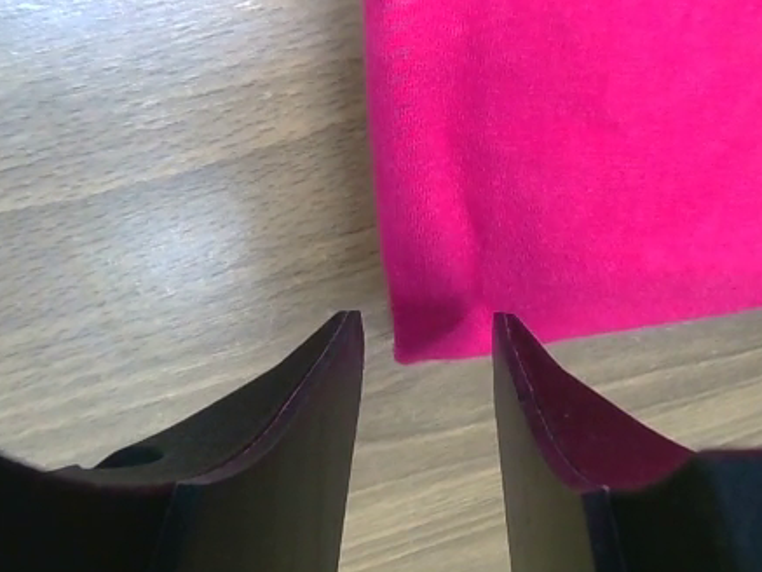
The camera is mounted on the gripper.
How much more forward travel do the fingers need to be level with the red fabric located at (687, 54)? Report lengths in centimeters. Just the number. 4.8
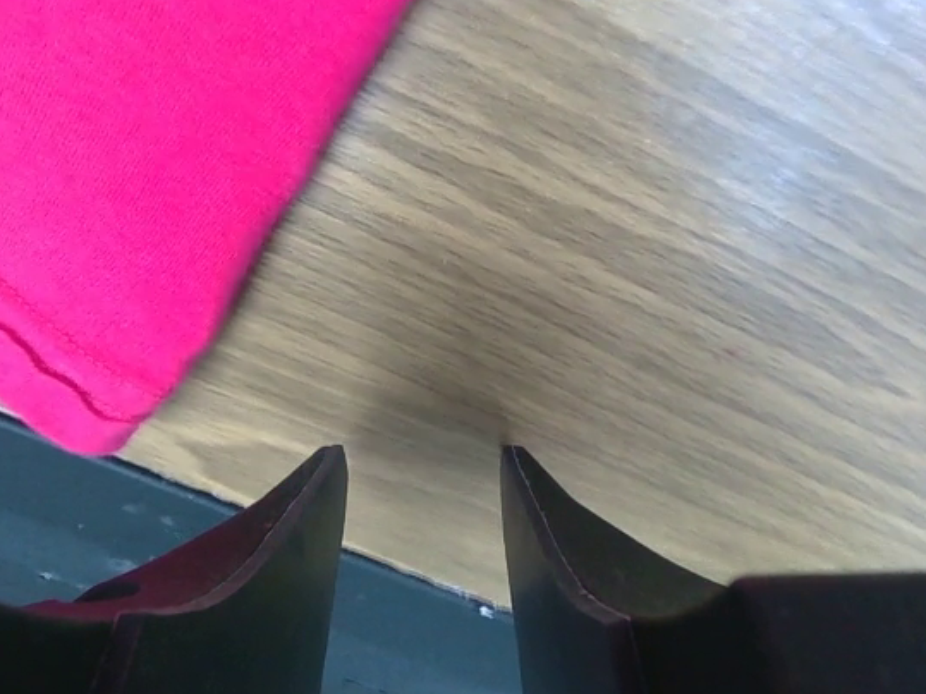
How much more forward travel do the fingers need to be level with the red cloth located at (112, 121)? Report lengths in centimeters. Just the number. 2.4
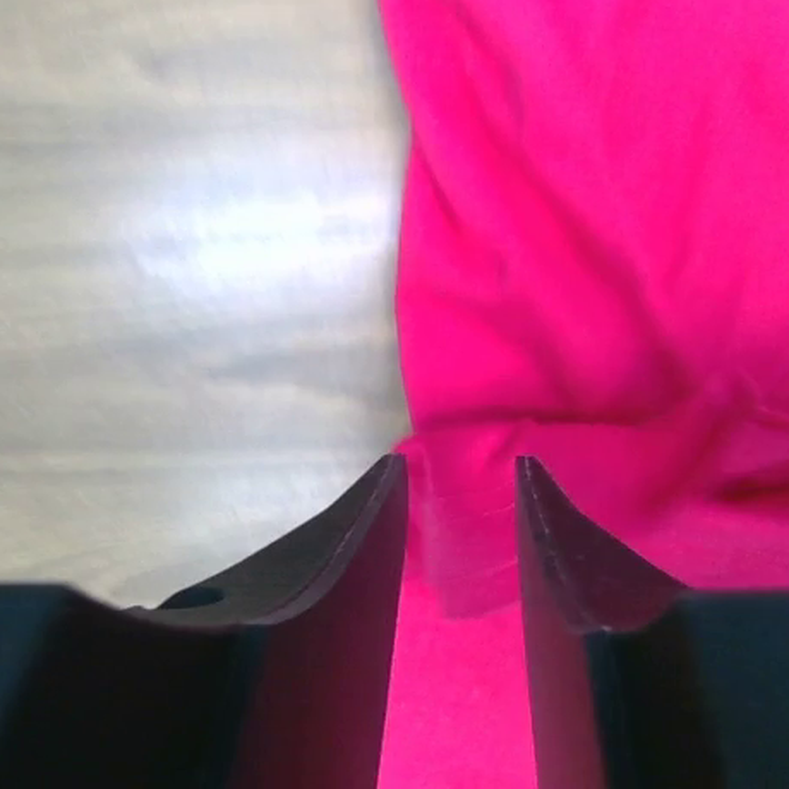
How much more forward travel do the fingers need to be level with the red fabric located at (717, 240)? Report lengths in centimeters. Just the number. 8.6
